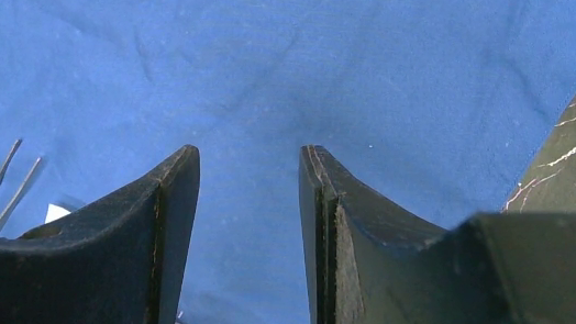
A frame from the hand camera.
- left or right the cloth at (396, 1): Right
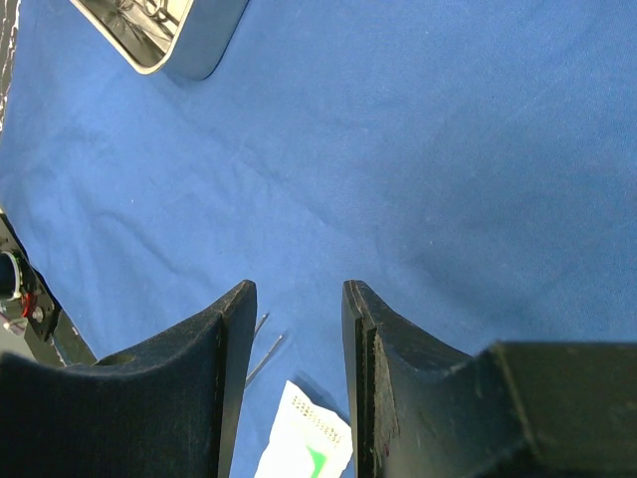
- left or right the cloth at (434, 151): Right
